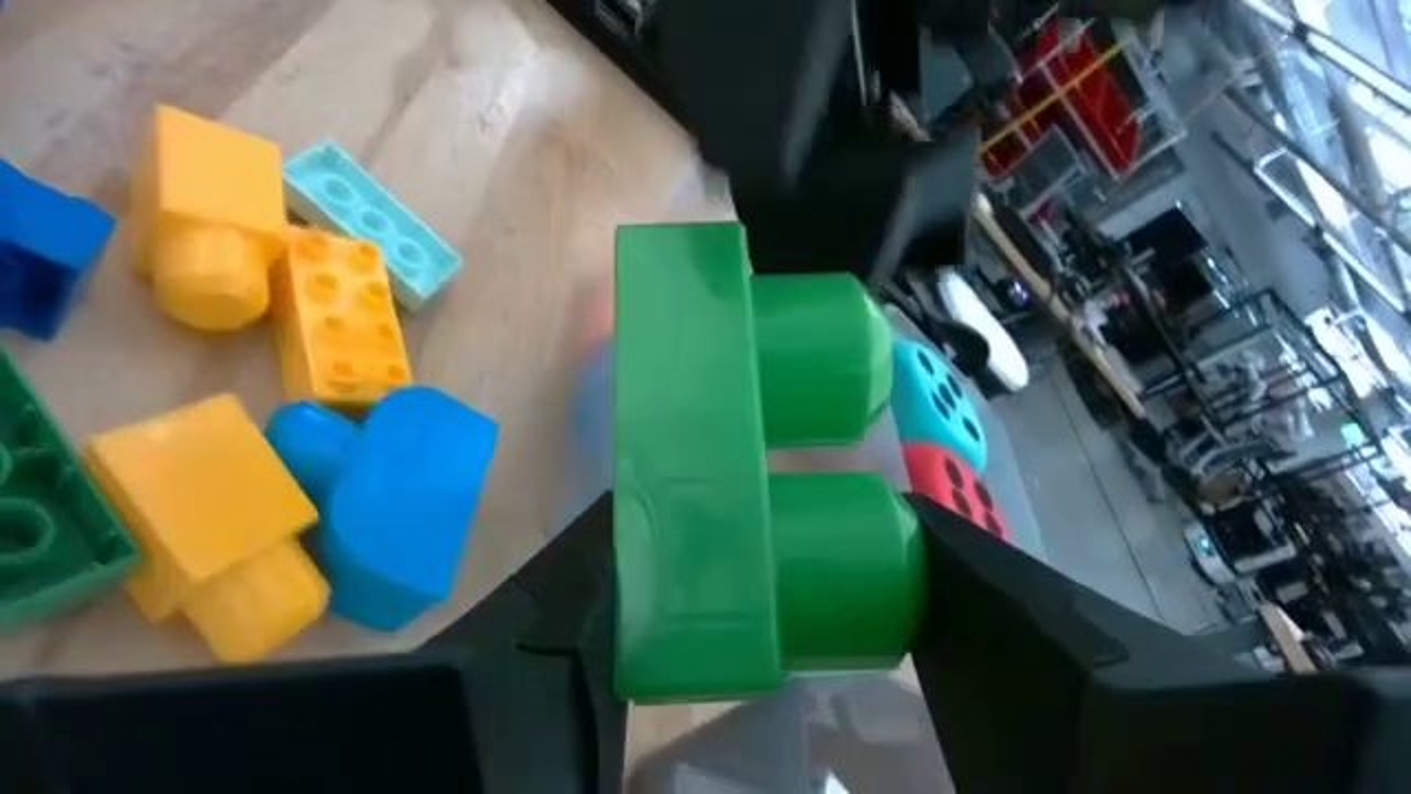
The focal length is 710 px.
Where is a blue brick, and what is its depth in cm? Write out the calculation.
Pixel: (389, 475)
Edge pixels: (373, 408), (444, 598)
Span in the image = √((444 - 373)² + (598 - 408)²) = 203 px
Physical span ≈ 5.6 cm
Distance = focal length × physical span / span in the image = 710 × 5.6 / 203 = 19.6 cm
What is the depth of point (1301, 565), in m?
4.210
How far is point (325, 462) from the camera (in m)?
0.181
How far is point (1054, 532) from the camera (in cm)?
355.5
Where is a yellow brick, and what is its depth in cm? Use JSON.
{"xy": [336, 316], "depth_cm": 21.1}
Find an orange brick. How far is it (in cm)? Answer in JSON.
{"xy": [208, 177], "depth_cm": 19.5}
